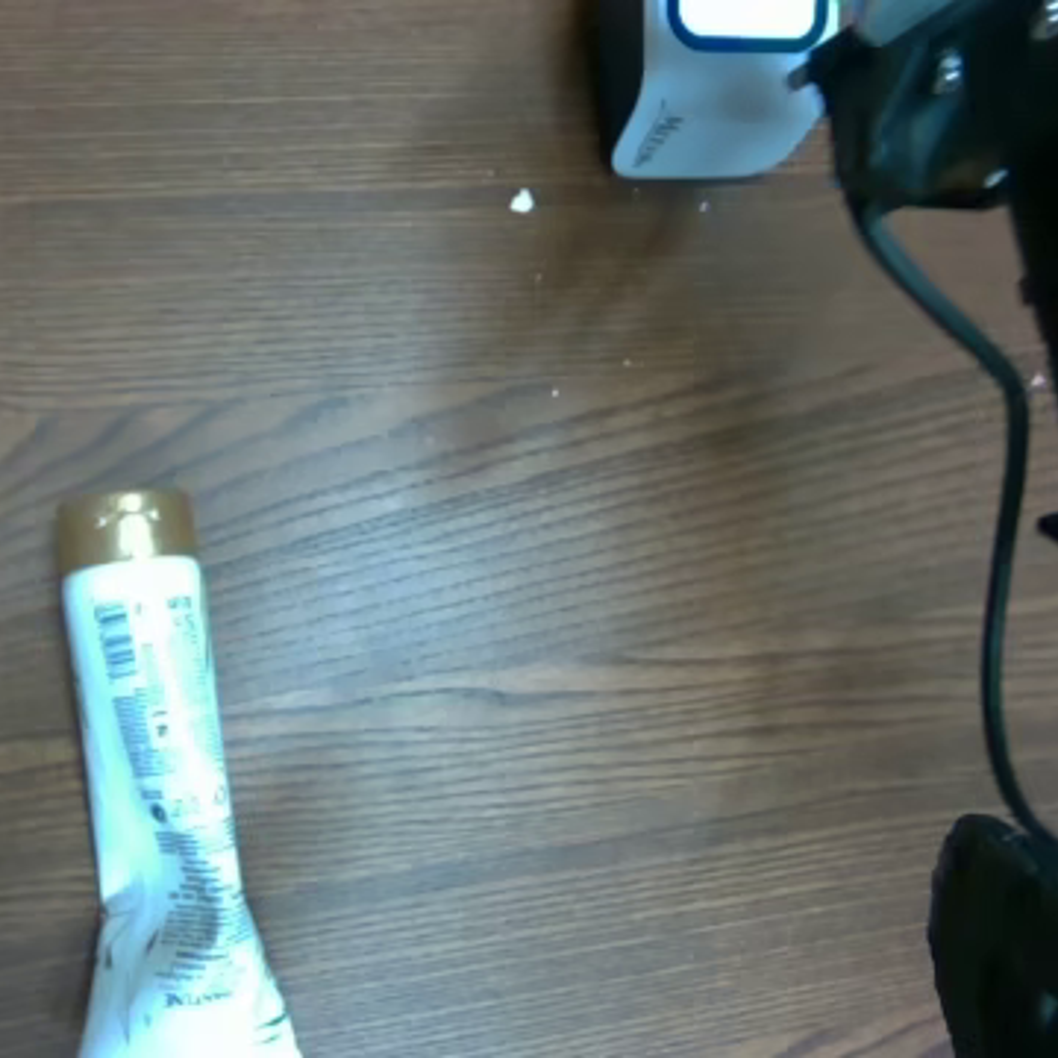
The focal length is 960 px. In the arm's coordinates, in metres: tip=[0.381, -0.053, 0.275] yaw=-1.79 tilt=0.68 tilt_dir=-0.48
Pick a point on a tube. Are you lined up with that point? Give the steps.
Tube: at (186, 994)
Where the gripper would land if it went straight down: (263, 756)
Gap right in the image ≈ -0.023 m
Gap up in the image ≈ -0.074 m
Image right, in the arm's axes = (cos(yaw), sin(yaw)) = (cos(-1.79), sin(-1.79)) = (-0.217, -0.976)
Image up, in the arm's axes = (-sin(yaw), cos(yaw)) = (0.976, -0.217)
Move = gap right × image right + gap up × image up = -0.023 × (-0.217, -0.976) + (-0.074) × (0.976, -0.217) = (-0.067, 0.039) m
Goal = tip + move = (0.381, -0.053) + (-0.067, 0.039) = (0.314, -0.014) m
Length of the move = √((-0.067)² + 0.039²) = 0.078 m
Lined up (within 0.02 m)? 0.078 ≥ 0.02, so no
